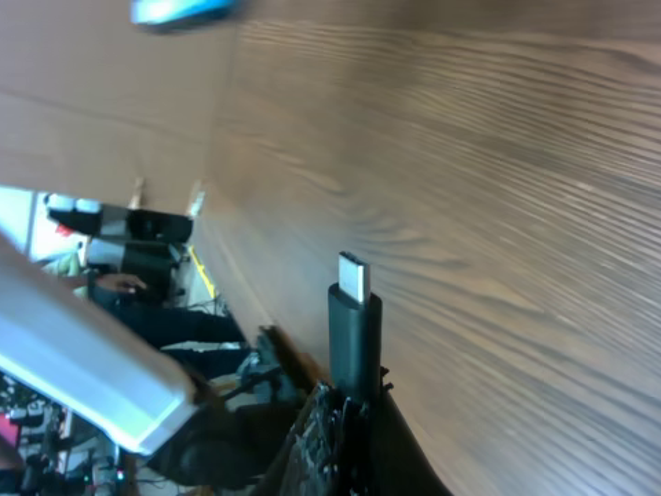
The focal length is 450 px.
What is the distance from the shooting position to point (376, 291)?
0.411m

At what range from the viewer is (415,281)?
1.216ft

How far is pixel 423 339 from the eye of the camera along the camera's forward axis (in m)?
0.356

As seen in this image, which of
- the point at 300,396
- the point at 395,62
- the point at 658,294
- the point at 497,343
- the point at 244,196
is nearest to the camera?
the point at 658,294

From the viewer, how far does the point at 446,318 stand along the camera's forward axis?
33.8 cm

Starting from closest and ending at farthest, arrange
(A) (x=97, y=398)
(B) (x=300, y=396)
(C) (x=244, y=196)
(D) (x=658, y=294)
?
(D) (x=658, y=294) < (A) (x=97, y=398) < (B) (x=300, y=396) < (C) (x=244, y=196)

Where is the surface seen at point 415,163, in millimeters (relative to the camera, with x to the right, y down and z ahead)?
(75, -74, 386)

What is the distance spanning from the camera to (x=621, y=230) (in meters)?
0.238

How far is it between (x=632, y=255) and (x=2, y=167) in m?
0.850

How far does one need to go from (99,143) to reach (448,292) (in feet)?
2.221

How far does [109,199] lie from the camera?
0.815 metres

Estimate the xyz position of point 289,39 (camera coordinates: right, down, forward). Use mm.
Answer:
(-56, -292, 627)

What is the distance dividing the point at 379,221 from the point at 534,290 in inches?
6.83

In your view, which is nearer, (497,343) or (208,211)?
(497,343)

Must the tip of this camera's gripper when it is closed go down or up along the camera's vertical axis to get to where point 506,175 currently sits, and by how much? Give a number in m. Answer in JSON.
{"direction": "up", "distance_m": 0.085}

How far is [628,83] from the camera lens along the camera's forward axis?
242mm

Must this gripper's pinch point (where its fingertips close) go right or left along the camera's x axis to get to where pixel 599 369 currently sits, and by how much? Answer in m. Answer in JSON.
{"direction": "right", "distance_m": 0.145}

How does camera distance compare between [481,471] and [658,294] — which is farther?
[481,471]

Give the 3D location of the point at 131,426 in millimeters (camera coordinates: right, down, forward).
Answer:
(-145, 131, 338)

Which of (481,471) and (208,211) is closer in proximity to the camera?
(481,471)

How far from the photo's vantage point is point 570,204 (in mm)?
264

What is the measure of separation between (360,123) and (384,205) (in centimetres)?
10.5

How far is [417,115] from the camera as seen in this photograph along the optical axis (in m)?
0.389

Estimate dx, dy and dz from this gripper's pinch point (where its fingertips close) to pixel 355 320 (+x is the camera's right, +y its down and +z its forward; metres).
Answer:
(-0.002, -0.021, -0.010)

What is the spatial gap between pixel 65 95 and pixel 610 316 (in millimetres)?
802

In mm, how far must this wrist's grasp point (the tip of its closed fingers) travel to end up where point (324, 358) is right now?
387

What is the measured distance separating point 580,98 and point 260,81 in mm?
531
